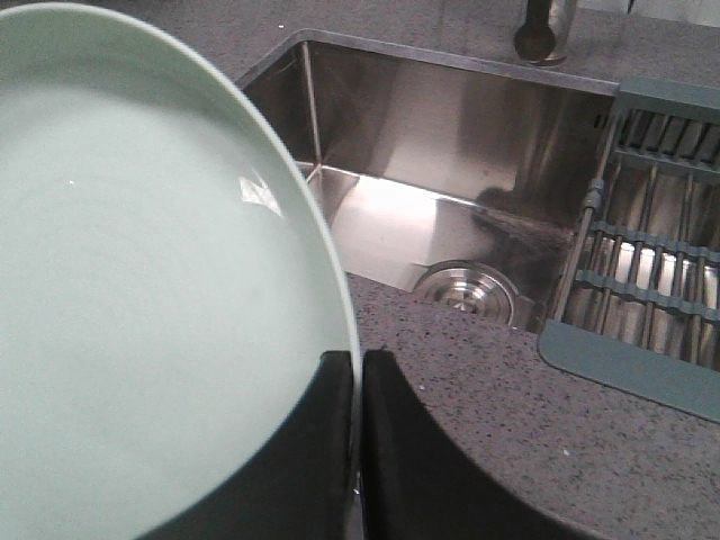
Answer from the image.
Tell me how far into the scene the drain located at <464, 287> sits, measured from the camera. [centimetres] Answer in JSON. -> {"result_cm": 62.1}
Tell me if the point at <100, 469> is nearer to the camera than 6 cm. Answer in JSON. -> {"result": false}
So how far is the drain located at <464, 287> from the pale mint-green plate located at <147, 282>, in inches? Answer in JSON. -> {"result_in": 19.7}
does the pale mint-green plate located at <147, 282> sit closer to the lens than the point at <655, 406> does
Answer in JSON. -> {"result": true}
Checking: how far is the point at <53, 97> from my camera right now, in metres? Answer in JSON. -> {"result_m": 0.150}
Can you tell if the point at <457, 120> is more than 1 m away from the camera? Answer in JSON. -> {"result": false}
